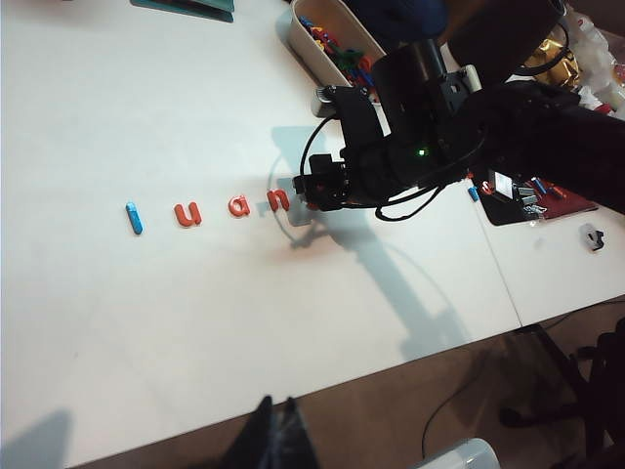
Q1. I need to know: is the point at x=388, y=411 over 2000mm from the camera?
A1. No.

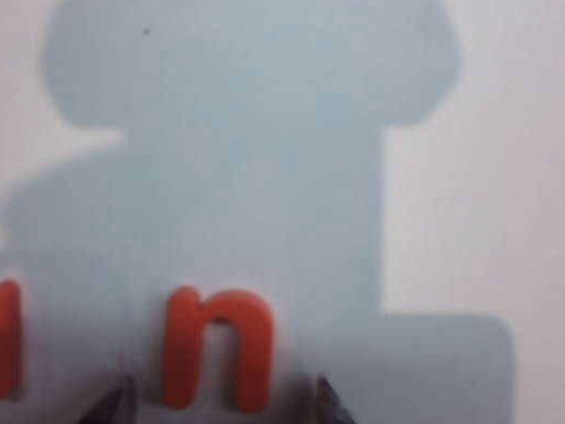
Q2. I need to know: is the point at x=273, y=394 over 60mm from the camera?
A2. Yes.

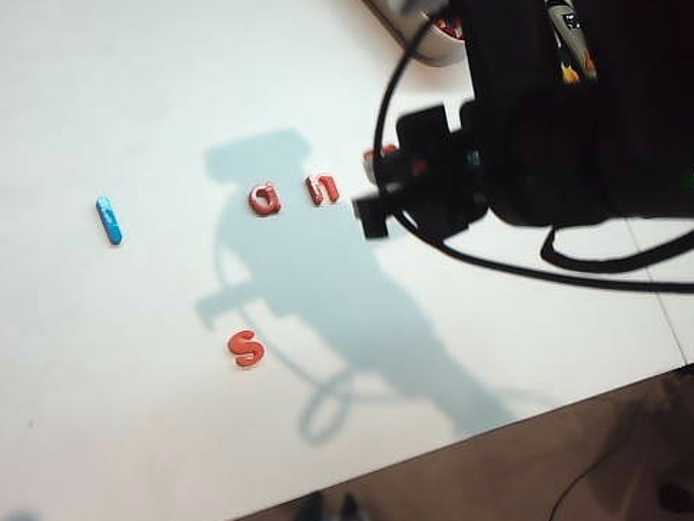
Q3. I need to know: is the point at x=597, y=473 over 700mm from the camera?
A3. Yes.

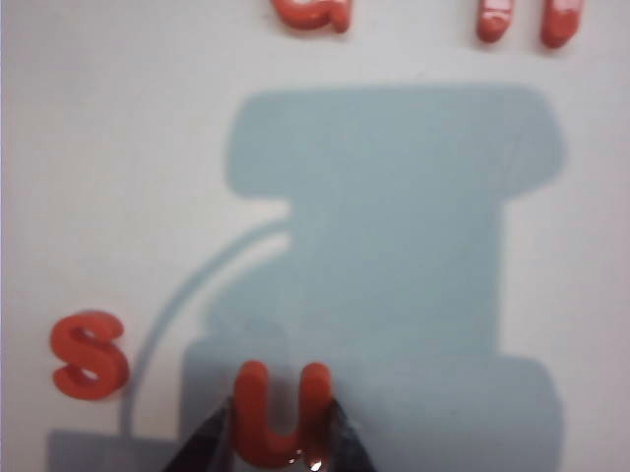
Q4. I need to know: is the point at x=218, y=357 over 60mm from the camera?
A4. Yes.

